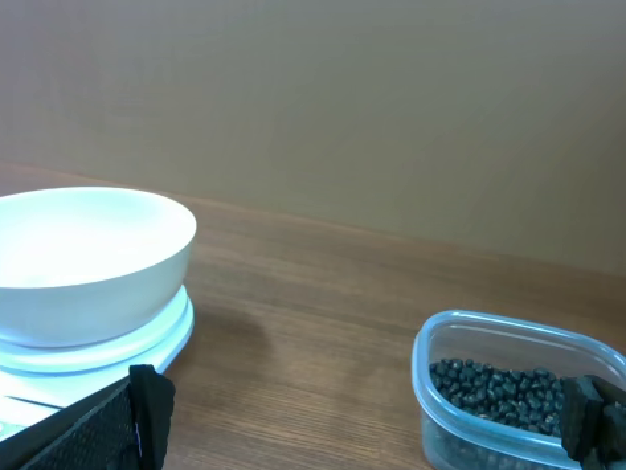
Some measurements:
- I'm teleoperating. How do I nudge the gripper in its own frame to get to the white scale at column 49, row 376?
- Left 8.5 inches / down 5.3 inches / forward 5.9 inches.
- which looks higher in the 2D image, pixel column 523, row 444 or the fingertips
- The fingertips.
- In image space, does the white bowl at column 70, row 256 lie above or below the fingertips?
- Above.
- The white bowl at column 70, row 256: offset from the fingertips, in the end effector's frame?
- Left 10.5 inches / down 4.0 inches / forward 10.4 inches.
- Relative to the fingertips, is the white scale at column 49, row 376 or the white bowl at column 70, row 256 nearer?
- The white scale.
